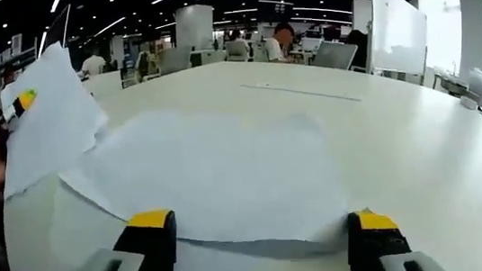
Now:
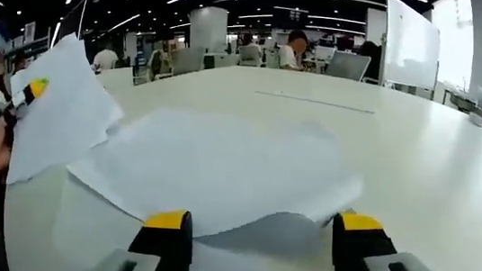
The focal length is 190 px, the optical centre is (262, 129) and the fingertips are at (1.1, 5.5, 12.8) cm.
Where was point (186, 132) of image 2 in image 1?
[174, 132]
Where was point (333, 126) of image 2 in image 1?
[321, 116]
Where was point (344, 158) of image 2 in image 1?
[333, 147]
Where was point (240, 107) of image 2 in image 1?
[228, 103]
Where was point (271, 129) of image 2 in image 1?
[258, 122]
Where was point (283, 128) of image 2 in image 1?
[271, 121]
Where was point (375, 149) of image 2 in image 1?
[364, 137]
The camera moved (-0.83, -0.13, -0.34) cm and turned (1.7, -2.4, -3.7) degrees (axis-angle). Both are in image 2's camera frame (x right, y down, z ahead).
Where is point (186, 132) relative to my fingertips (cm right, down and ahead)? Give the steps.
In image 1: (174, 132)
Lens distortion: small
With the camera's turn undone = (174, 132) rotated by (-1.7, 2.4, 3.7) degrees = (183, 132)
Disparity in x = 183 - 186 = -3 px, too small to triangulate
Depth ≈ 24.5 cm
Right of the camera ≈ -10.3 cm
Down from the camera ≈ 0.5 cm
From the fingertips = (right, down, depth) - fingertips = (-10.3, 0.5, 24.5) - (1.1, 5.5, 12.8) = (-11.4, -5.0, 11.7) cm
Is that point where the fingertips would close? no
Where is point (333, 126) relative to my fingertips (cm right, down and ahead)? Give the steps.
In image 1: (321, 116)
Lens distortion: small
With the camera's turn undone = (321, 116) rotated by (-1.7, 2.4, 3.7) degrees = (330, 126)
Disparity in x = 330 - 333 = -3 px, too small to triangulate
Depth ≈ 28.8 cm
Right of the camera ≈ 11.3 cm
Down from the camera ≈ -0.5 cm
From the fingertips = (right, down, depth) - fingertips = (11.3, -0.5, 28.8) - (1.1, 5.5, 12.8) = (10.2, -6.0, 16.0) cm
Is that point where the fingertips would close? no
